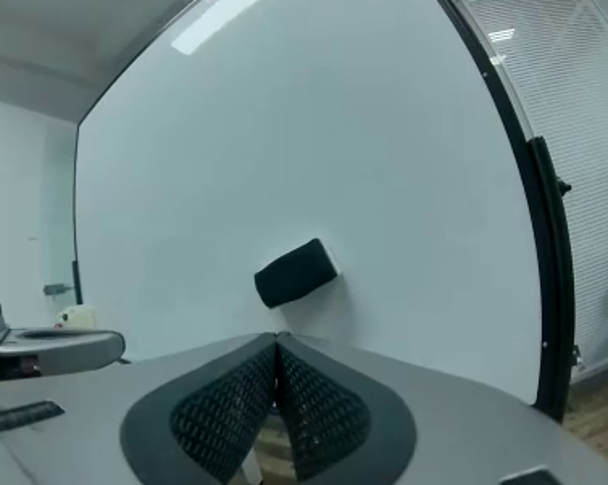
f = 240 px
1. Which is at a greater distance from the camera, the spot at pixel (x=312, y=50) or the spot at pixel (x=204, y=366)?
The spot at pixel (x=312, y=50)
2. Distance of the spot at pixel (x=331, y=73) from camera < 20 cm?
No
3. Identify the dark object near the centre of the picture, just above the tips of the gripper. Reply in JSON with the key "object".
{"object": "whiteboard eraser"}
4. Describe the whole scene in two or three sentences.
A large whiteboard with a dark frame fills most of the view, with a dark block-shaped eraser against its surface. The grey and black fingers of a gripper reach in from the bottom. A pale wall is on the left, and a panel with fine horizontal lines is on the right.
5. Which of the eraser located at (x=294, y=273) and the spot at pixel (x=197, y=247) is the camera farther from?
The spot at pixel (x=197, y=247)
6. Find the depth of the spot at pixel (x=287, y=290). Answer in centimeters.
~29.4 cm
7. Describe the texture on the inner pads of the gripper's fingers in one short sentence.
The dark pads have a raised, grid-like texture.
